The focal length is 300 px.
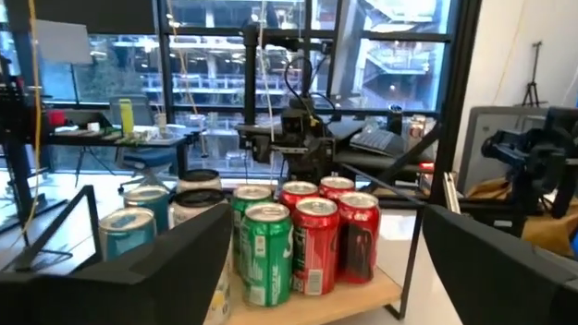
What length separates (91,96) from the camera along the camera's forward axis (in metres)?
3.414

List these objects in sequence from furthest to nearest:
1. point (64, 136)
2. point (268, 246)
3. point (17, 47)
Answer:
point (17, 47) → point (64, 136) → point (268, 246)

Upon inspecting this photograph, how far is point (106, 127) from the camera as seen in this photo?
7.561 feet

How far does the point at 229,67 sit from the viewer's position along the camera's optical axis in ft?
11.397

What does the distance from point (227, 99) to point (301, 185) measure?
128.32 inches

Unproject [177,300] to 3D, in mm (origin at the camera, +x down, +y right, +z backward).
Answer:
(32, -26, -70)

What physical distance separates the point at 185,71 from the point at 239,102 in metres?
0.706

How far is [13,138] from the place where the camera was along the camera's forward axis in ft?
6.436

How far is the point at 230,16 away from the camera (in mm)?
3385

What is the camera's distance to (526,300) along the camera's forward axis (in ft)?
0.203

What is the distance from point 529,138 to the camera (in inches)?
28.76

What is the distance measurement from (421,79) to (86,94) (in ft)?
12.765

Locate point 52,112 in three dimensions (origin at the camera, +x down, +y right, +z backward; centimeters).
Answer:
(-40.4, -190.1, -240.4)

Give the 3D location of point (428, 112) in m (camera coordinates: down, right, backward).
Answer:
(-0.617, 1.713, -3.649)

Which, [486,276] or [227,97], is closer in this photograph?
[486,276]

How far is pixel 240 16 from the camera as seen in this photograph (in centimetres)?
338.9

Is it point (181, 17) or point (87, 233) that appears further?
point (181, 17)

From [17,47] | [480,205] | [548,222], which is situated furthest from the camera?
[17,47]

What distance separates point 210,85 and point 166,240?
12.002 ft

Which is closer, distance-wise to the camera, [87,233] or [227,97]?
[87,233]

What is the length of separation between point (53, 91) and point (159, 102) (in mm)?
1148

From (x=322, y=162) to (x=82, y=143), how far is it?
2020mm

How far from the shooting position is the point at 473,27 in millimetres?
689
